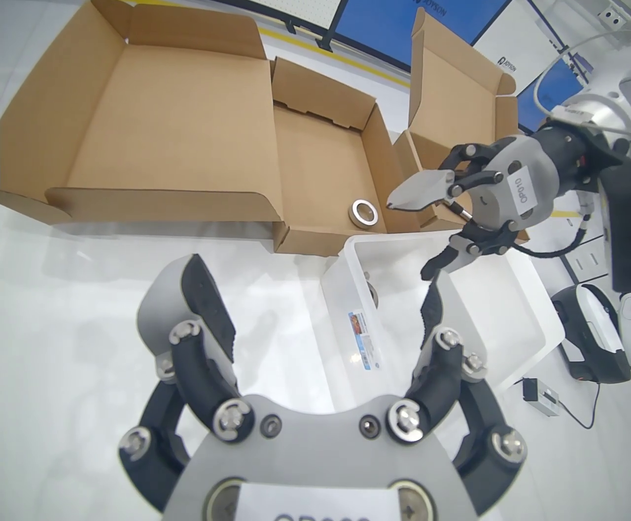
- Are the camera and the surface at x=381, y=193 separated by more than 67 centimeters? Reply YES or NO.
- NO
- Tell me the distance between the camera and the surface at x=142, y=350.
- 21.7 centimeters
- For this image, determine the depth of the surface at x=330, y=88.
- 42.5 centimeters
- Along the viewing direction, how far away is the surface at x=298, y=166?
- 39.7 centimeters
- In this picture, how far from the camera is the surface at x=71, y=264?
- 21.9 centimeters
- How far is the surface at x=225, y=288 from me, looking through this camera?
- 27.2 centimeters
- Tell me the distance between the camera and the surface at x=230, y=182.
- 26.4 centimeters
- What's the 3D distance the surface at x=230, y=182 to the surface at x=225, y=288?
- 12.2 centimeters
